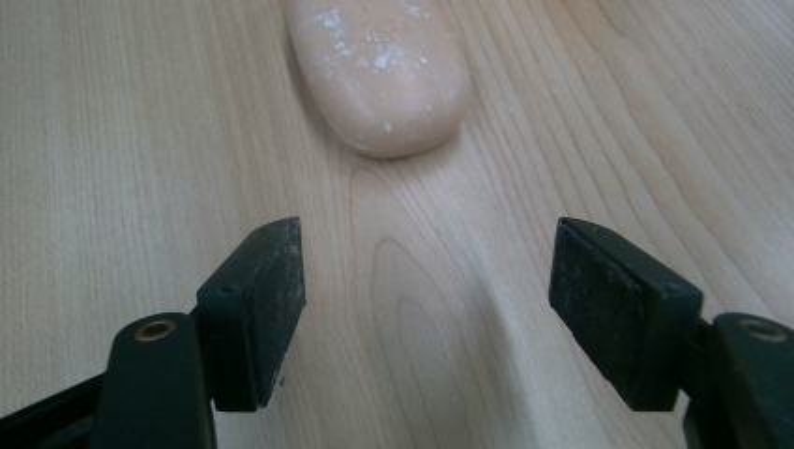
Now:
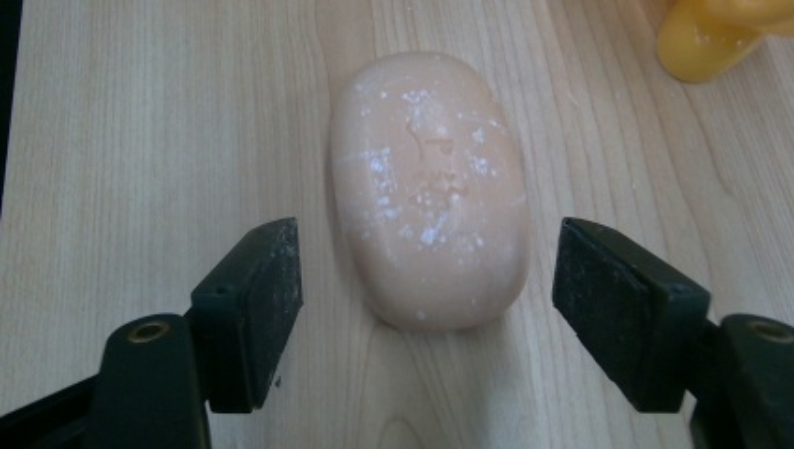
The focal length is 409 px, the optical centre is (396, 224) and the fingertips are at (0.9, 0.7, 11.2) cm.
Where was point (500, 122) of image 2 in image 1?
out of view
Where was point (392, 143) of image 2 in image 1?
[339, 5]
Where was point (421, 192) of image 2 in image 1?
[369, 34]
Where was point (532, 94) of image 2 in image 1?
out of view
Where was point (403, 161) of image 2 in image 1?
[351, 15]
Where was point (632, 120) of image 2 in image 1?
out of view
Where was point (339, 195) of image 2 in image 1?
[301, 56]
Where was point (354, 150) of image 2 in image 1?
[309, 17]
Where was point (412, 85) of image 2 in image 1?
out of view
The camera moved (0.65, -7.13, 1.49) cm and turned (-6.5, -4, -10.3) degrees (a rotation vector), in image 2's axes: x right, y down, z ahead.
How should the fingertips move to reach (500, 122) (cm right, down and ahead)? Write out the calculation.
Match in image 1: out of view, so can't triangulate
Depth ≈ 12.5 cm
Right of the camera = (x − centre x) × depth ÷ focal length = (500 − 396) × 12.5 ÷ 409 = 3.2 cm
Down from the camera = (y − centre y) × depth ÷ focal length = (122 − 224) × 12.5 ÷ 409 = -3.1 cm
Offset = (right, down, depth) − fingertips = (3.2, -3.1, 12.5) − (0.9, 0.7, 11.2) = (2.3, -3.8, 1.3) cm
Between the fingers? no
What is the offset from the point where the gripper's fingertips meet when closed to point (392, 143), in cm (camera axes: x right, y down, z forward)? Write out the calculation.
Match in image 1: (339, 5)
Lens distortion: small
With the camera's turn undone = (339, 5) rotated by (6.5, 4, 10.3) degrees = (412, -62)
Shift in y = -62 − 143 = -205 px
Pixels from centre = -62 − 224 = -286 px
Depth = (focal length × move down − pixels from centre × move ahead) ÷ shift = (409 × (-7.13) − (-286) × 1.49) ÷ (-205) = (-2916.17 − (-426.14)) ÷ (-205) = -2490.03 ÷ (-205) = 12.1 cm
Right of the camera = (x − centre x) × depth ÷ focal length = (392 − 396) × 12.1 ÷ 409 = -0.1 cm
Down from the camera = (y − centre y) × depth ÷ focal length = (143 − 224) × 12.1 ÷ 409 = -2.4 cm
Offset = (right, down, depth) − fingertips = (-0.1, -2.4, 12.1) − (0.9, 0.7, 11.2) = (-1.0, -3.1, 0.9) cm
Between the fingers? no
